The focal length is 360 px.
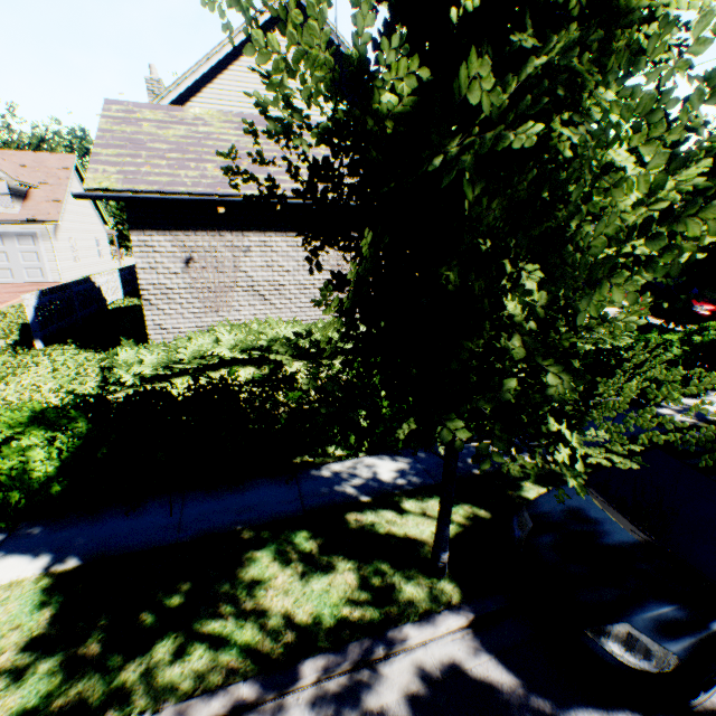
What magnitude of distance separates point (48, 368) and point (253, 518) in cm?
699

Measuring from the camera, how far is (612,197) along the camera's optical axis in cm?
188

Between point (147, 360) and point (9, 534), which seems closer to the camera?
point (9, 534)

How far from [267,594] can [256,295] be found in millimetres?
6597

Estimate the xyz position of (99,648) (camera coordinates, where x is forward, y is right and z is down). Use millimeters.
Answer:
(3602, -2606, 2921)

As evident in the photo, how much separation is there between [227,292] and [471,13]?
731 centimetres

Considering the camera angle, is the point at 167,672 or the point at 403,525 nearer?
the point at 167,672

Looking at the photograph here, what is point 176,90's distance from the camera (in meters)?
12.7

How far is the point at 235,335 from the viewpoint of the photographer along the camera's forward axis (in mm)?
8430

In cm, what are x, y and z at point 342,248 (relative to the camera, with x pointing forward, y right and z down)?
(264, -11, -80)

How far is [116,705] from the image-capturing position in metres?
3.16

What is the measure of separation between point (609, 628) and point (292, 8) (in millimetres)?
4766

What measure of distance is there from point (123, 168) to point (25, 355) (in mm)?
5308

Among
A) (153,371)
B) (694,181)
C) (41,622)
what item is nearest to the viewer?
(694,181)

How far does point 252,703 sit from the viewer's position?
3238mm

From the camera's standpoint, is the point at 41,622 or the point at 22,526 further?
the point at 22,526

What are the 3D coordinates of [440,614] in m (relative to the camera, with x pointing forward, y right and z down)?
(3.94, 0.91, 2.83)

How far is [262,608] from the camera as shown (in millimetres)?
4004

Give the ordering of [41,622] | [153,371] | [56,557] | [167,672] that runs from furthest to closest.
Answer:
[153,371]
[56,557]
[41,622]
[167,672]

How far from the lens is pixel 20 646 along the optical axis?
3.62 m

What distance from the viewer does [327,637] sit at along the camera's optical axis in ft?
12.2

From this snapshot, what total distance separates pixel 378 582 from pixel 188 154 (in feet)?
31.0

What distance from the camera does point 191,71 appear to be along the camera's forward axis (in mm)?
12602
